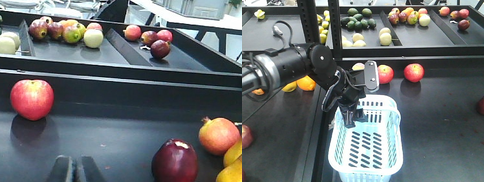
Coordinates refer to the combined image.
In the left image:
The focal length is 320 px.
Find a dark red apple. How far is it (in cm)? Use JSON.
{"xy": [175, 163], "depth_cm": 53.4}
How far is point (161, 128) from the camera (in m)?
0.780
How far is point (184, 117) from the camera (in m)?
0.854
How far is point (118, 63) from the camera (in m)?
1.224
